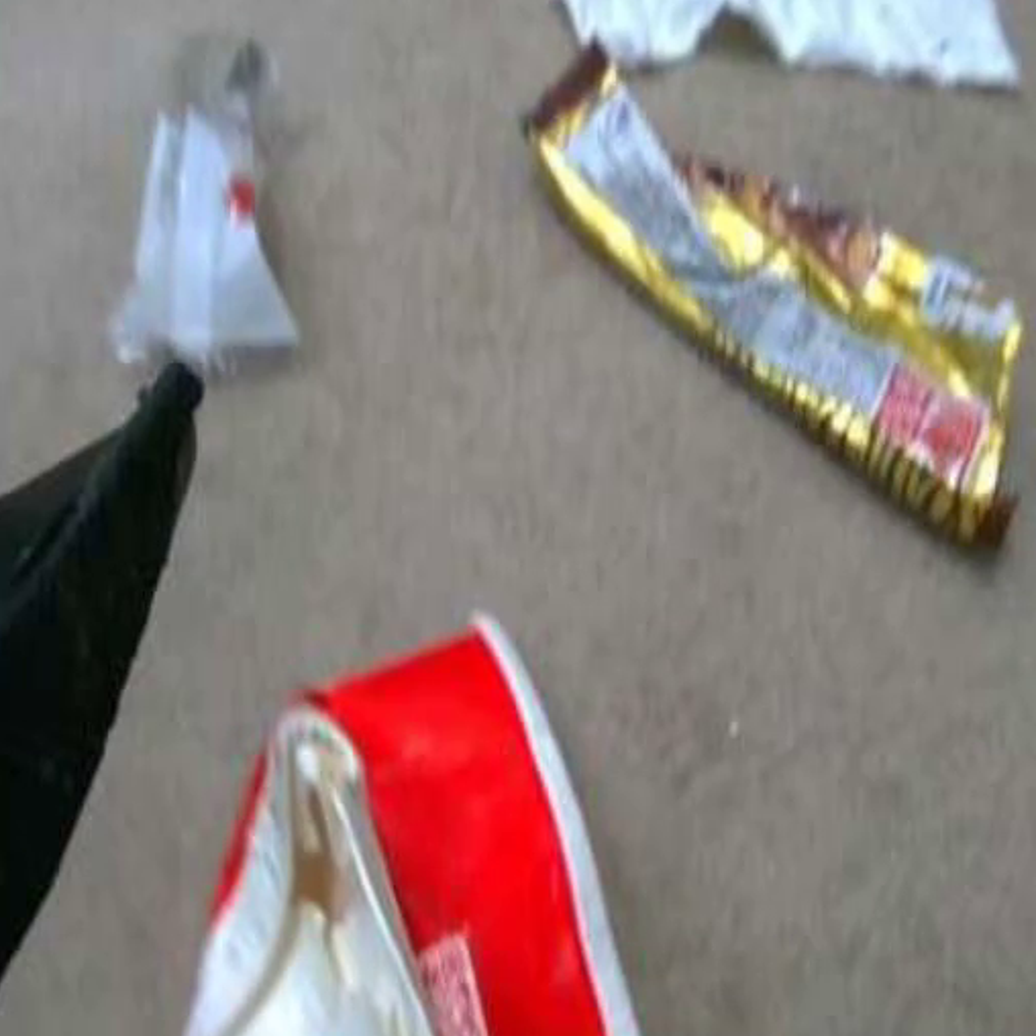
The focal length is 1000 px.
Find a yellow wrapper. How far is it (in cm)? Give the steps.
Location: (877, 339)
Opposite edges: (549, 92), (1004, 440)
Apparent span = √((1004 - 549)² + (440 - 92)²) = 573 px
Actual span ≈ 18.8 cm
Depth = focal length × actual span / apparent span = 1000 × 18.8 / 573 = 32.8 cm
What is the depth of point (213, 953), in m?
0.215
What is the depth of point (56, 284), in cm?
32.6
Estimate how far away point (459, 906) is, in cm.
21.9
